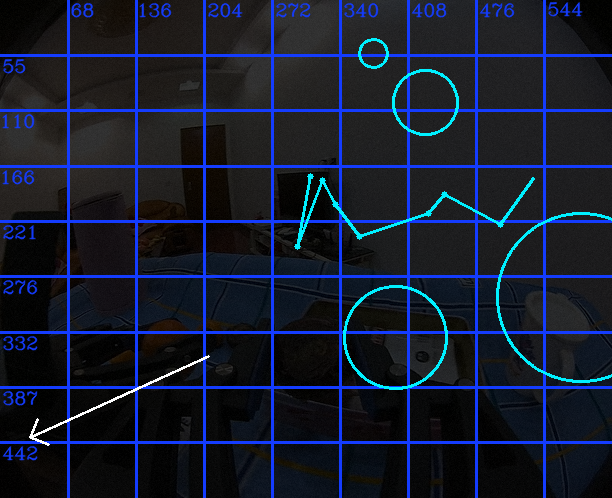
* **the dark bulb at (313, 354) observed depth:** 96 millimetres
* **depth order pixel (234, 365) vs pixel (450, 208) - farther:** pixel (450, 208)
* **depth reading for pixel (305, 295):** 344 millimetres
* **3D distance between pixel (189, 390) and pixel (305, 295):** 277 millimetres
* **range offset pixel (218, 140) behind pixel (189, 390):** 3744 millimetres
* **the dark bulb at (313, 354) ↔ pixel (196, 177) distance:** 4589 millimetres
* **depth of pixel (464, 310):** 266 millimetres
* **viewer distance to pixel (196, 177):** 3812 millimetres
